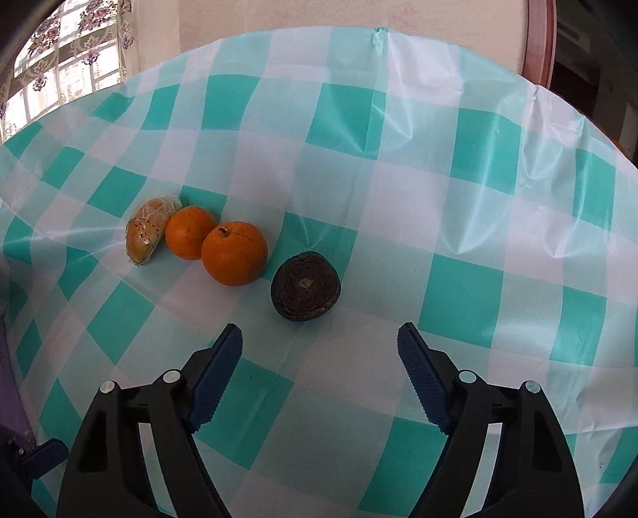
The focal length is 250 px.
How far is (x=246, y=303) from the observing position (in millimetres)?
156

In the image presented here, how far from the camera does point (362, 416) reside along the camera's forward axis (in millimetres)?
110

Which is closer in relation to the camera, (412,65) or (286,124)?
(412,65)

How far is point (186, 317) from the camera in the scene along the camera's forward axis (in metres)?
0.146

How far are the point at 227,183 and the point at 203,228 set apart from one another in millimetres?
52

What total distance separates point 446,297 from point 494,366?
0.060 meters

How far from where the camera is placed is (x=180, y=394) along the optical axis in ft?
0.204

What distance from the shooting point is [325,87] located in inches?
6.12

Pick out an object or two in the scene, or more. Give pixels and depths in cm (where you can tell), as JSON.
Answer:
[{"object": "net-wrapped yellow fruit", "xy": [147, 235]}, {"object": "dark brown round fruit", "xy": [306, 285], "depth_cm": 14.1}, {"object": "teal-and-white checked tablecloth", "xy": [458, 295], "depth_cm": 14.9}]

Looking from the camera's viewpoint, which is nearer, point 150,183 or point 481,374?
point 481,374

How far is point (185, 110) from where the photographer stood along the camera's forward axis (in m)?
0.189

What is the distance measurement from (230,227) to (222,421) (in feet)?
0.386

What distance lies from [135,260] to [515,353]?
0.961 ft

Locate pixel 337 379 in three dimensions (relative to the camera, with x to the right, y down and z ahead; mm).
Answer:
(9, 63, 124)

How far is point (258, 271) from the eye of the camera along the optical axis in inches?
6.24

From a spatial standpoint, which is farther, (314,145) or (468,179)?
(314,145)

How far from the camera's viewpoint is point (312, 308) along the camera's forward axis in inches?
5.31

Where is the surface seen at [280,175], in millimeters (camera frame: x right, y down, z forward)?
(-31, -70, 181)
